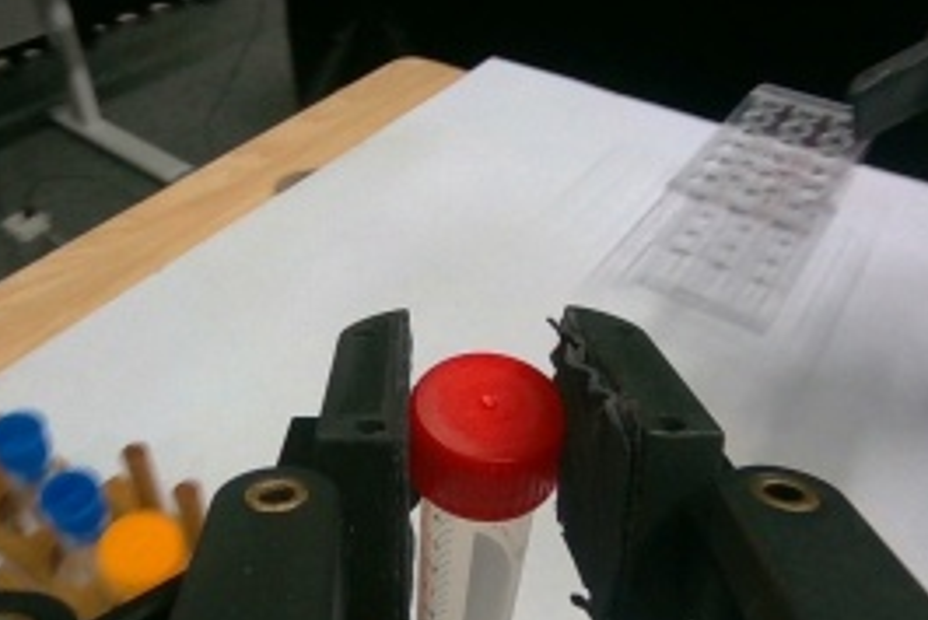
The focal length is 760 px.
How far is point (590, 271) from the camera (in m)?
0.482
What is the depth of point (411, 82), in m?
0.719
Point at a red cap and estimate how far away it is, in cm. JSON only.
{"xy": [488, 404], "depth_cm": 9.0}
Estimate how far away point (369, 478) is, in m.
0.075
